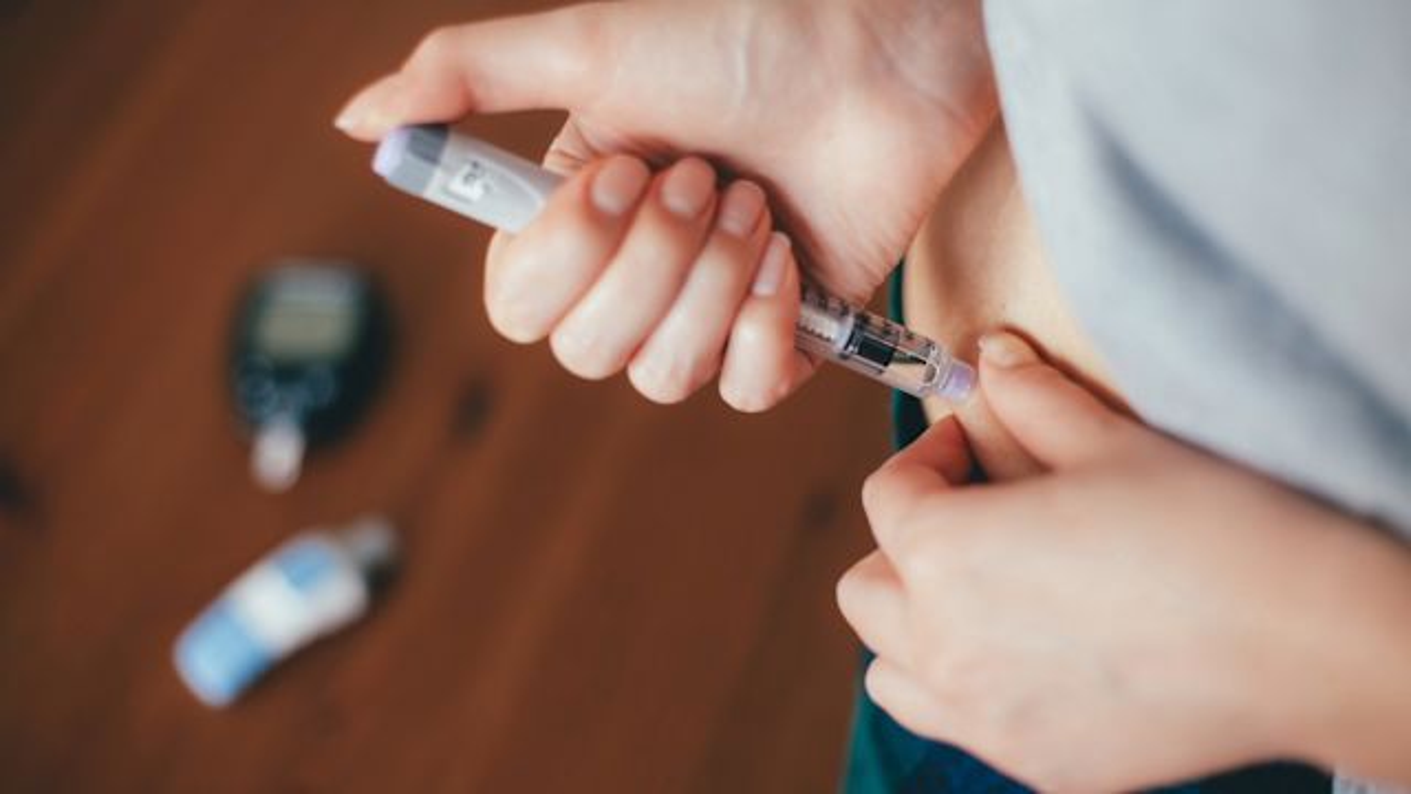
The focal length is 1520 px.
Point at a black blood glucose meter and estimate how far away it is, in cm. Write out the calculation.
Location: (305, 360)
Endpoints: (267, 488), (336, 261)
Size in the image = √((336 − 267)² + (488 − 261)²) = 237 px
Real size ≈ 9.2 cm
Distance = focal length × real size ÷ size in the image = 1520 × 9.2 ÷ 237 = 59.0 cm
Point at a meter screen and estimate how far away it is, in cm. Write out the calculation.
Location: (305, 325)
Endpoints: (254, 336), (356, 314)
Size in the image = √((356 − 254)² + (336 − 314)²) = 104 px
Real size ≈ 4.0 cm
Distance = focal length × real size ÷ size in the image = 1520 × 4.0 ÷ 104 = 58.5 cm
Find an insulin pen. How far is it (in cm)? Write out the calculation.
Location: (532, 188)
Endpoints: (382, 144), (973, 387)
Size in the image = √((973 − 382)² + (387 − 144)²) = 639 px
Real size ≈ 14.0 cm
Distance = focal length × real size ÷ size in the image = 1520 × 14.0 ÷ 639 = 33.3 cm
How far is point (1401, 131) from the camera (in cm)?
26.0
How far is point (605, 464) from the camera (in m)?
0.60
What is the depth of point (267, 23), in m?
0.69
